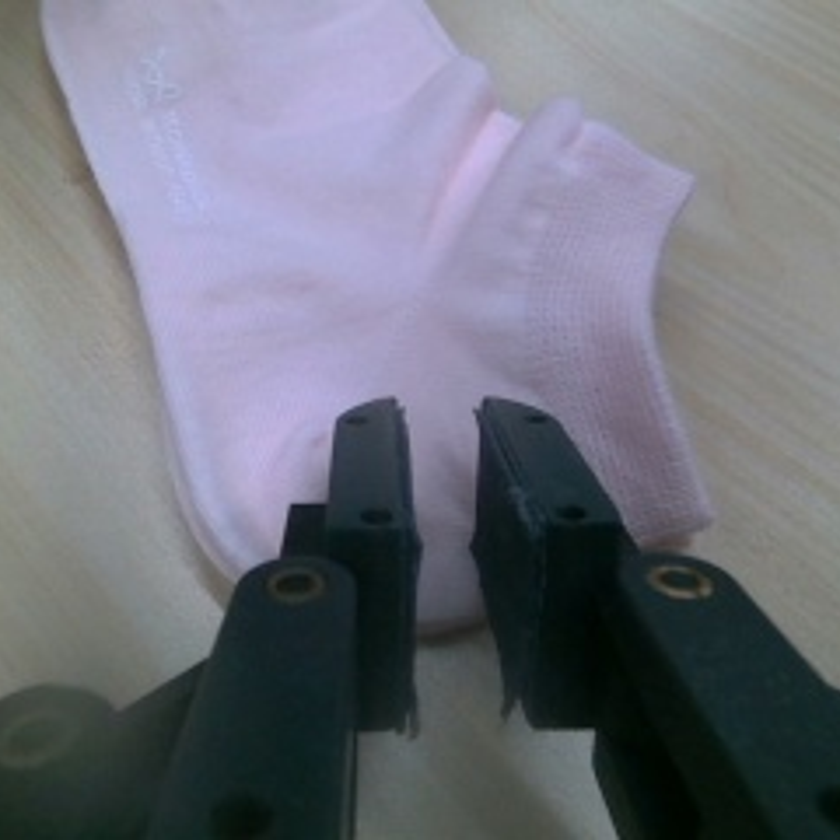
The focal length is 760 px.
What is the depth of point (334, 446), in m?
0.089
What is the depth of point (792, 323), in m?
0.137
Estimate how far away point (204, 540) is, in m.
0.105
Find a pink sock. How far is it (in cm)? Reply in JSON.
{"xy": [393, 246], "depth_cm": 13.1}
